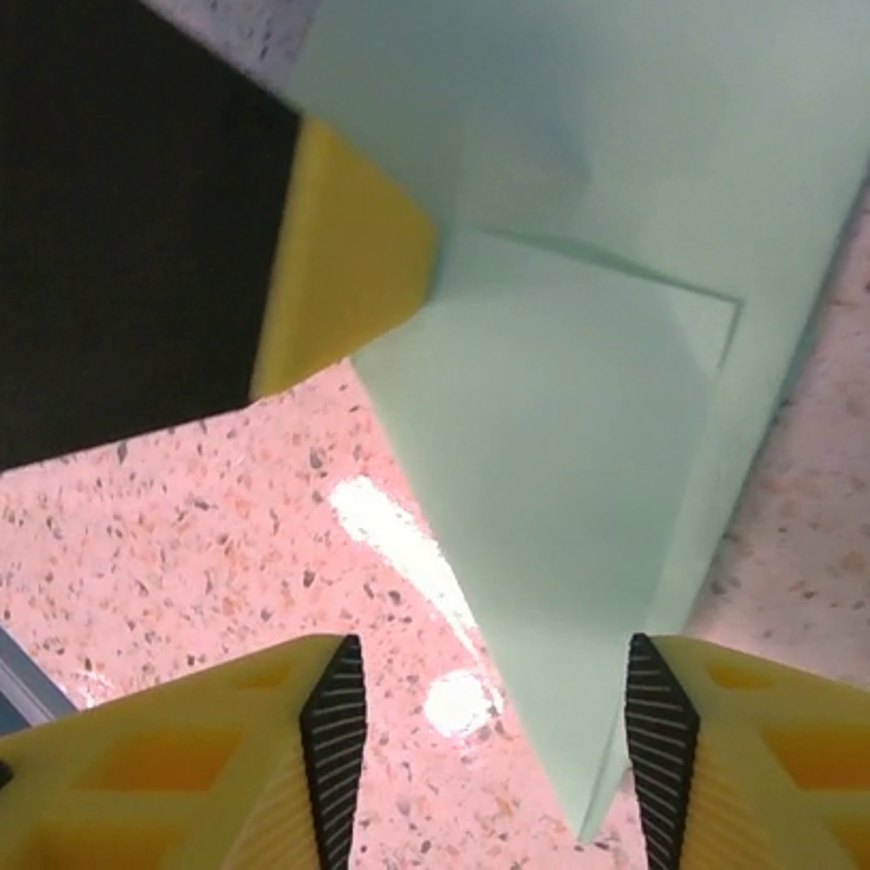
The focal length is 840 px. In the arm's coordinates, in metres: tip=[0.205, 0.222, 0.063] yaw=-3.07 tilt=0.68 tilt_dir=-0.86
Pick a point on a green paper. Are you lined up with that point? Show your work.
Green paper: pixel (625, 58)
Where the gripper would land if lowered vertically: (640, 585)
Error right in the image ≈ 0.001 m
Error up in the image ≈ 0.092 m
Image right, in the arm's axes = (cos(yaw), sin(yaw)) = (cos(-3.07), sin(-3.07)) = (-0.997, -0.072)
Image up, in the arm's axes = (-sin(yaw), cos(yaw)) = (0.072, -0.997)
Move = error right × image right + error up × image up = 0.001 × (-0.997, -0.072) + 0.092 × (0.072, -0.997) = (0.006, -0.092) m
New position = tip + move = (0.205, 0.222) + (0.006, -0.092) = (0.211, 0.130) m
Length of the move = √(0.006² + (-0.092)²) = 0.092 m
Lined up (within 0.02 m)? 0.092 ≥ 0.02, so no
